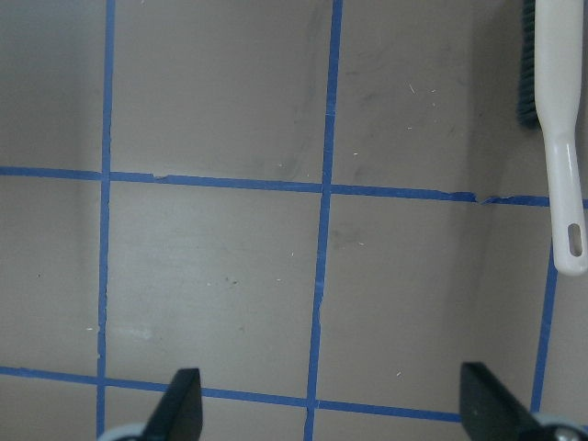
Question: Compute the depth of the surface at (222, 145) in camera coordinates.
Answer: 18.0 inches

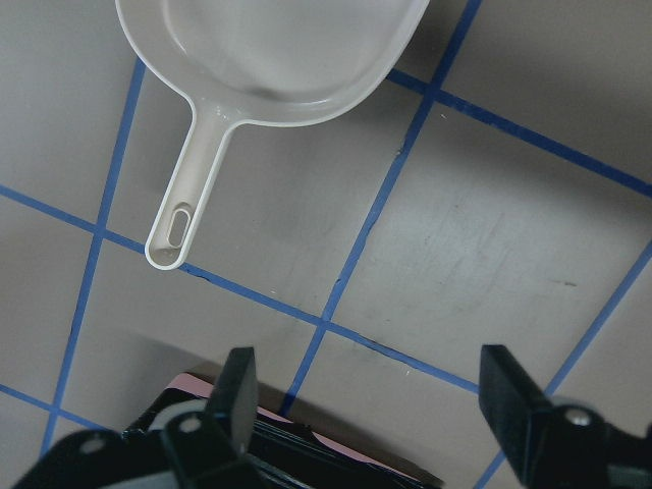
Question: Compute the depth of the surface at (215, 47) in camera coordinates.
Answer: 15.4 inches

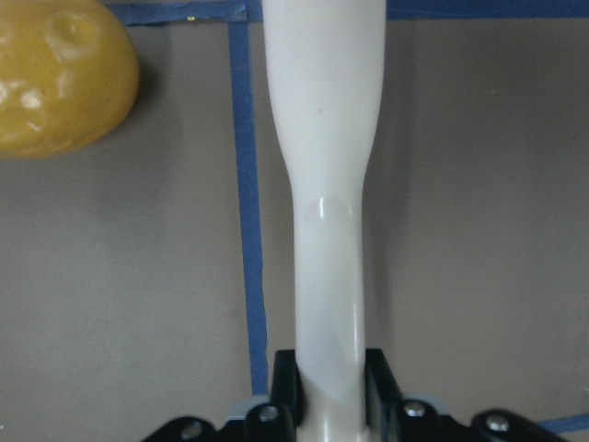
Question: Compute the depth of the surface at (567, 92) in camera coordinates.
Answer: 9.0 inches

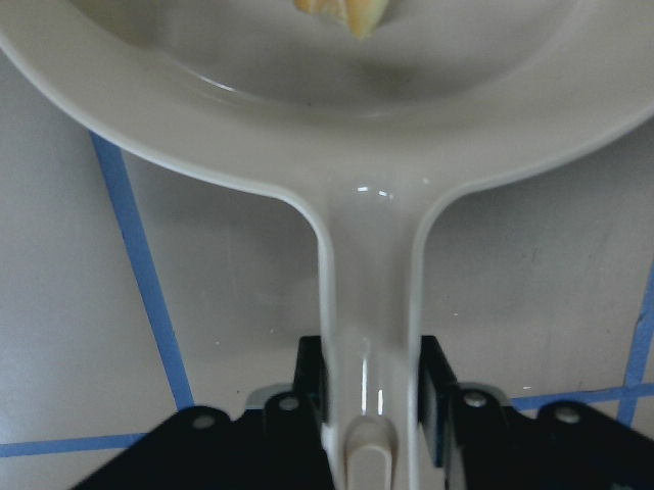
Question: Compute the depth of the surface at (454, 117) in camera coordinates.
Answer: 6.9 inches

